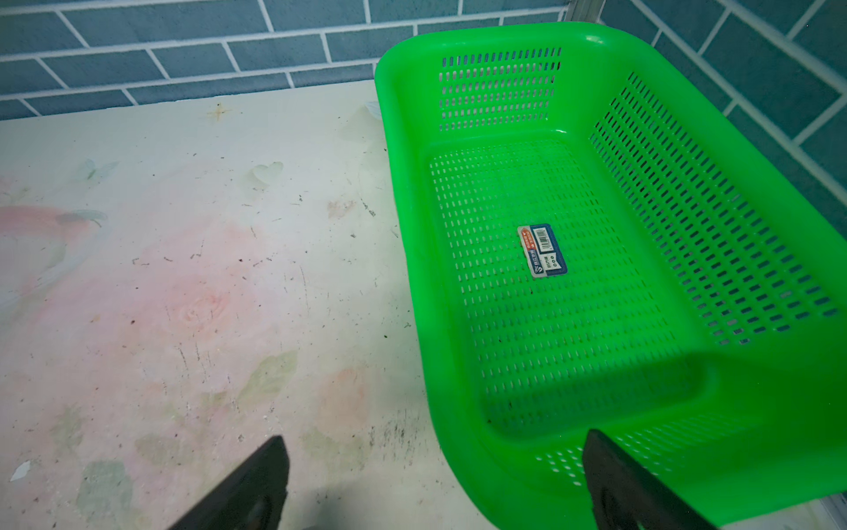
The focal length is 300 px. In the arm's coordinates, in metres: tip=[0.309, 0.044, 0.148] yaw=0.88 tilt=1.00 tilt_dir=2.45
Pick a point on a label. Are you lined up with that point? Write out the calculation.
Label: pixel (545, 260)
Where the gripper would land if lowered vertically: (429, 456)
Offset right in the picture ≈ 0.113 m
Offset up in the picture ≈ 0.152 m
Picture right, in the arm's axes = (cos(yaw), sin(yaw)) = (cos(0.88), sin(0.88)) = (0.637, 0.771)
Picture up, in the arm's axes = (-sin(yaw), cos(yaw)) = (-0.771, 0.637)
Move = offset right · picture right + offset up · picture up = 0.113 · (0.637, 0.771) + 0.152 · (-0.771, 0.637) = (-0.045, 0.184) m
New position = tip + move = (0.309, 0.044) + (-0.045, 0.184) = (0.264, 0.228) m
Distance to move = √((-0.045)² + 0.184²) = 0.189 m
Lined up (within 0.02 m)? 0.189 ≥ 0.02, so no
